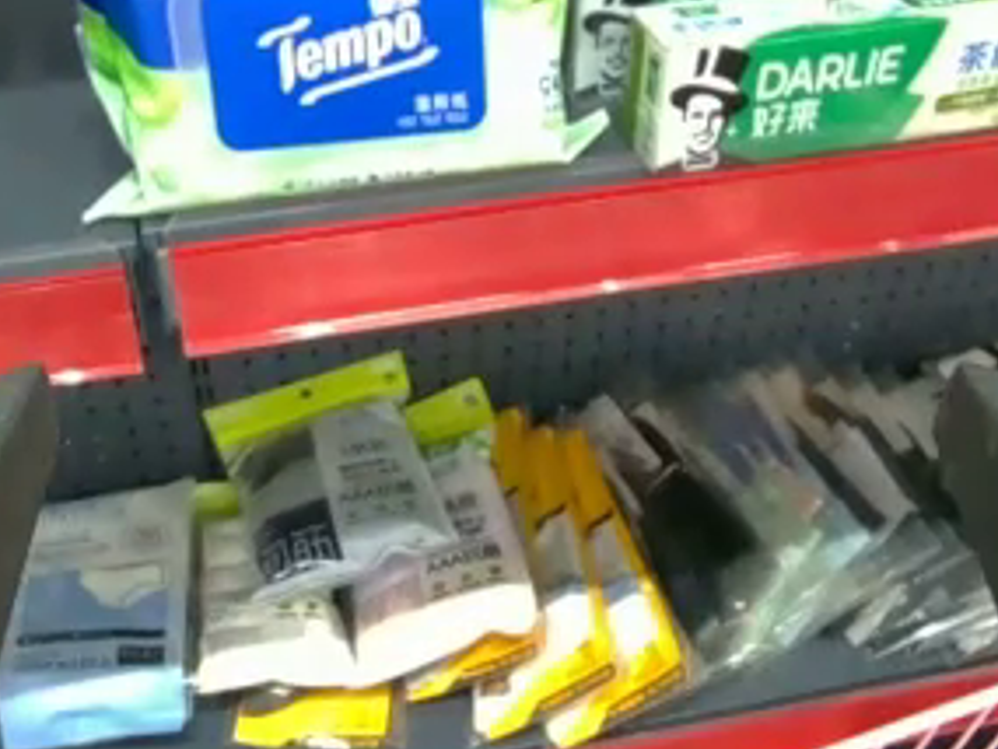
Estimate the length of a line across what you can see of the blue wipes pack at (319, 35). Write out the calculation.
Real size ≈ 16.8 cm
Edges: (81, 45), (564, 26)
Size in pixels = √((564 − 81)² + (45 − 26)²) = 483 px
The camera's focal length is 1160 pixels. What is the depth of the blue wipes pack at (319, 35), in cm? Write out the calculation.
Distance from the camera = focal length × real size / size in pixels = 1160 × 16.8 / 483 = 40.3 cm
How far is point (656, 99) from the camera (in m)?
0.41
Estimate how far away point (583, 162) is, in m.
0.44
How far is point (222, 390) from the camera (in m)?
0.86
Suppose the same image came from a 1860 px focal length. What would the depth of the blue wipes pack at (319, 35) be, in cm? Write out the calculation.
Distance from the camera = focal length × real size / size in pixels = 1860 × 16.8 / 483 = 64.7 cm
